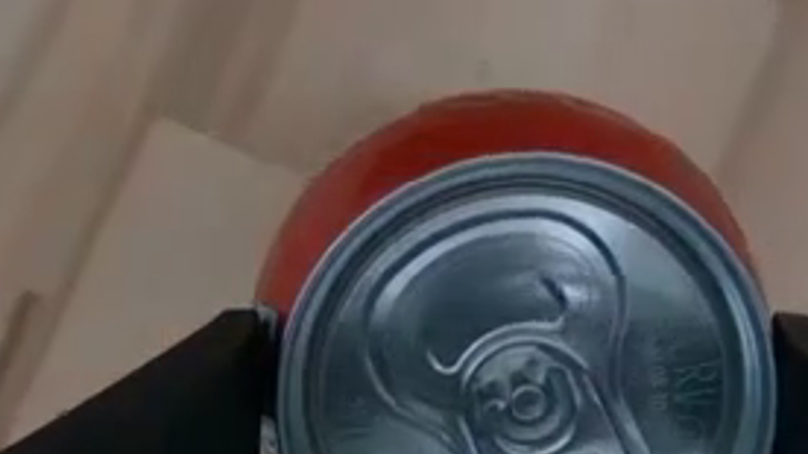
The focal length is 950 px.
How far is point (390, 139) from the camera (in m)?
0.106
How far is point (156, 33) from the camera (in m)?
0.226
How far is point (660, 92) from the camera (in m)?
0.244
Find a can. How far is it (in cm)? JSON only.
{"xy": [522, 414], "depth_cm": 9.9}
